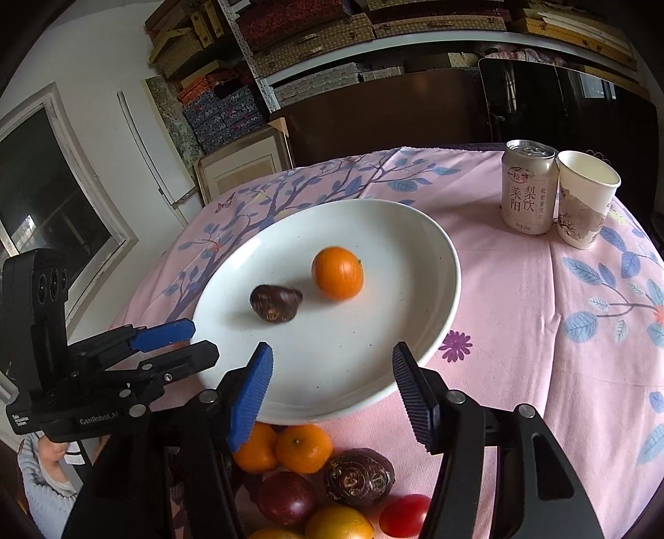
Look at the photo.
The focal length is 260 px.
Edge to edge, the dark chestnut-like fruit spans 1.9 inches.
